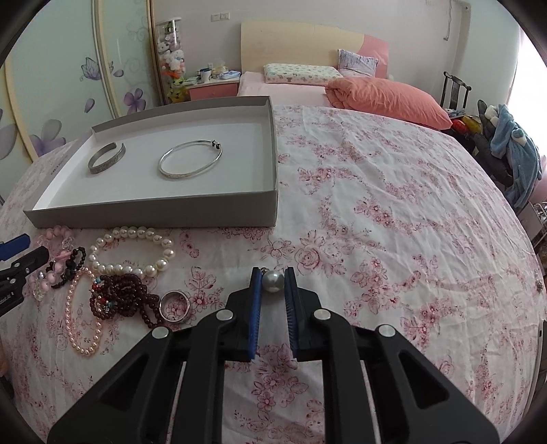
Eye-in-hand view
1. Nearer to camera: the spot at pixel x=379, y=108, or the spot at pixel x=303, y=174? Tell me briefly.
The spot at pixel x=303, y=174 is closest.
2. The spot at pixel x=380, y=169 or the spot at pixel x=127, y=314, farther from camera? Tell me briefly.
The spot at pixel x=380, y=169 lies farther out.
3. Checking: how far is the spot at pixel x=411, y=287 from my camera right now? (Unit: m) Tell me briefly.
0.124 metres or so.
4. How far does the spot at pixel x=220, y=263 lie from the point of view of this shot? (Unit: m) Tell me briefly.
It's 0.137 metres away.
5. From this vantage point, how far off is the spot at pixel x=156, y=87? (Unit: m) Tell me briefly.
Roughly 1.604 metres.
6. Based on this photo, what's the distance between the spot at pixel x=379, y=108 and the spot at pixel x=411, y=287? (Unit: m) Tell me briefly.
approx 1.052 metres
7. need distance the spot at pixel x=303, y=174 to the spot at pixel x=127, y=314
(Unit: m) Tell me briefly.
0.189 metres or so.
